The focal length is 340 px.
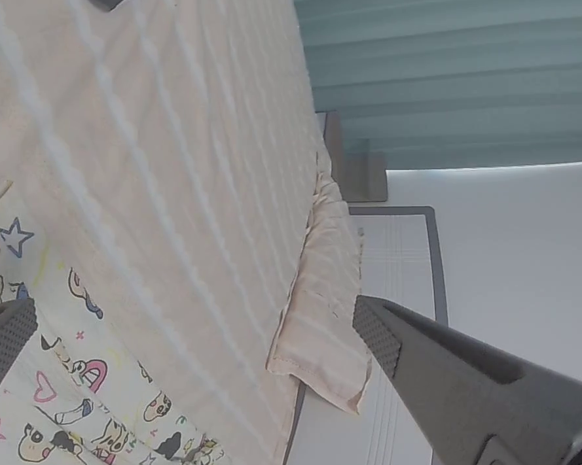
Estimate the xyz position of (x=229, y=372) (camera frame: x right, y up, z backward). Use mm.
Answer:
(-90, -232, -552)

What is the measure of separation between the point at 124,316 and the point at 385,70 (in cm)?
147.7

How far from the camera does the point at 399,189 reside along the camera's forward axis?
1678 mm

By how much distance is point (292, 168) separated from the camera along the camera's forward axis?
0.891 metres

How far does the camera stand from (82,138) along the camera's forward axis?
0.222 metres

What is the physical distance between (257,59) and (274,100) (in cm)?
12.8

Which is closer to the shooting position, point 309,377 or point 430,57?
point 309,377

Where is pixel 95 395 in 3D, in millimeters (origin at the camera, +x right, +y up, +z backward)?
(-157, -153, -260)

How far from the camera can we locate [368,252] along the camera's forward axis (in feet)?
4.686

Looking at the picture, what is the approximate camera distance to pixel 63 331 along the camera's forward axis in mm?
217

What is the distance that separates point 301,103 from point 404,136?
87.2 cm

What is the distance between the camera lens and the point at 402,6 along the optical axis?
117.8cm

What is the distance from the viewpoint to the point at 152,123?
307 millimetres

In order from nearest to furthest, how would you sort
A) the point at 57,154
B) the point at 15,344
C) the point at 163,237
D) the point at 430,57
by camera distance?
the point at 15,344 → the point at 57,154 → the point at 163,237 → the point at 430,57

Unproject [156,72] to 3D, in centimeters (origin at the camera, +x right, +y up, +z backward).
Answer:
(-13.5, 16.3, -30.2)

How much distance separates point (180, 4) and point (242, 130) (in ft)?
0.797

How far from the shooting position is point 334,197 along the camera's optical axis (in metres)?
1.165

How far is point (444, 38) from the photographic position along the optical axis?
4.111 ft

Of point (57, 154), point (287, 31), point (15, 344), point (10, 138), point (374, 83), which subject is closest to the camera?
point (15, 344)

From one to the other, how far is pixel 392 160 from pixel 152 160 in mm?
1653

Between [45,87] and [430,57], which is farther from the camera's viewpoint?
[430,57]

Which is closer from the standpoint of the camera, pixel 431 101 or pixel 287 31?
pixel 287 31

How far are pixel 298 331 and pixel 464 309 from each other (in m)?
0.722
